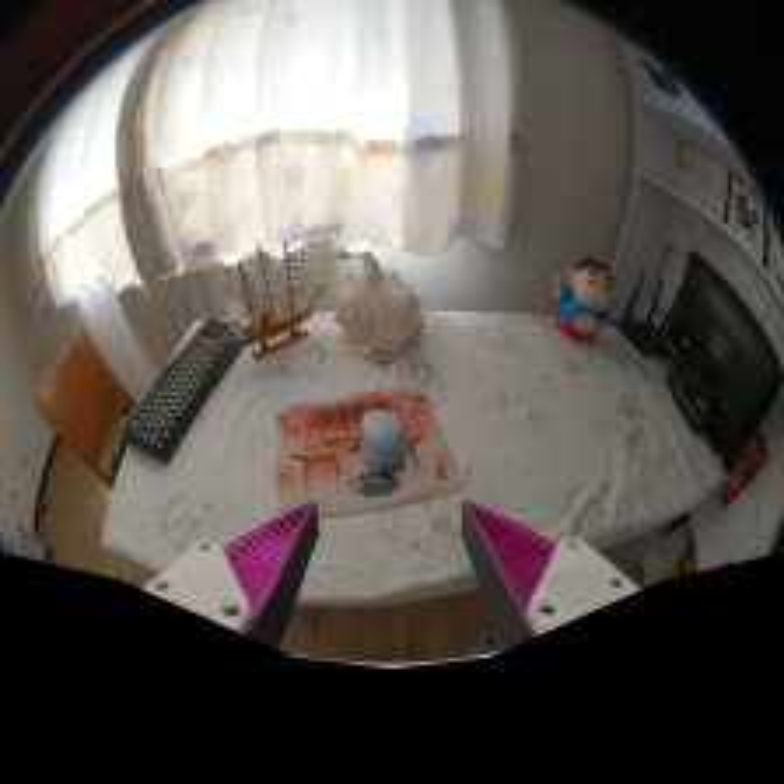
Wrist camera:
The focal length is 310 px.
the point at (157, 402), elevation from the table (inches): 1.7
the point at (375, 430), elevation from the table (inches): 2.1
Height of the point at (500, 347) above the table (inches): 0.0
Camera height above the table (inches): 15.6
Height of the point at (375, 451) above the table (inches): 1.3
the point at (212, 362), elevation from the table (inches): 1.3
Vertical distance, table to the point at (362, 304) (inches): 3.6
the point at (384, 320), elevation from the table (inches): 3.0
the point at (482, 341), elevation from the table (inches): 0.0
